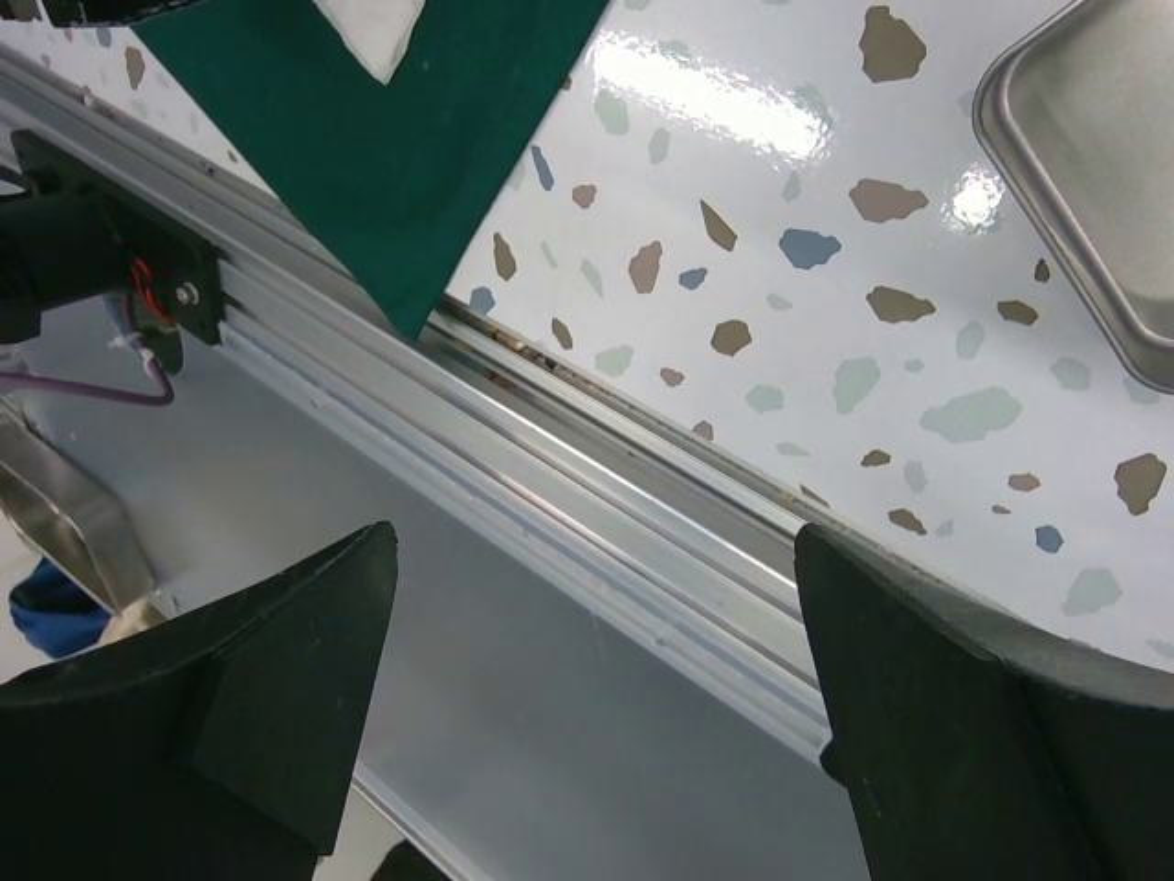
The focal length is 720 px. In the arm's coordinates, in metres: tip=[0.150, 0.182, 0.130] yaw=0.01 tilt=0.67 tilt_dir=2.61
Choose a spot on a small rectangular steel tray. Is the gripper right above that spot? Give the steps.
Small rectangular steel tray: at (1101, 147)
Where the gripper would land: (808, 343)
Gap right in the image ≈ 0.064 m
Gap up in the image ≈ 0.066 m
Image right, in the arm's axes = (cos(yaw), sin(yaw)) = (cos(0.01), sin(0.01)) = (1.000, 0.010)
Image up, in the arm's axes = (-sin(yaw), cos(yaw)) = (-0.010, 1.000)
Move = gap right · image right + gap up · image up = 0.064 · (1.000, 0.010) + 0.066 · (-0.010, 1.000) = (0.063, 0.067) m
Target = tip + move = (0.150, 0.182) + (0.063, 0.067) = (0.213, 0.249) m
Distance to move = √(0.063² + 0.067²) = 0.092 m
Lined up (within 0.02 m)? 0.092 ≥ 0.02, so no
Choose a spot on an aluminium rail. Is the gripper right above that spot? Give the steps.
Aluminium rail: at (606, 496)
Where the gripper would land: (808, 343)
Gap right in the image ≈ -0.080 m
Gap up in the image ≈ -0.094 m
Image right, in the arm's axes = (cos(yaw), sin(yaw)) = (cos(0.01), sin(0.01)) = (1.000, 0.010)
Image up, in the arm's axes = (-sin(yaw), cos(yaw)) = (-0.010, 1.000)
Move = gap right · image right + gap up · image up = -0.080 · (1.000, 0.010) + (-0.094) · (-0.010, 1.000) = (-0.079, -0.095) m
Target = tip + move = (0.150, 0.182) + (-0.079, -0.095) = (0.071, 0.087) m
Distance to move = √((-0.079)² + (-0.095)²) = 0.124 m
Lined up (within 0.02 m)? 0.124 ≥ 0.02, so no
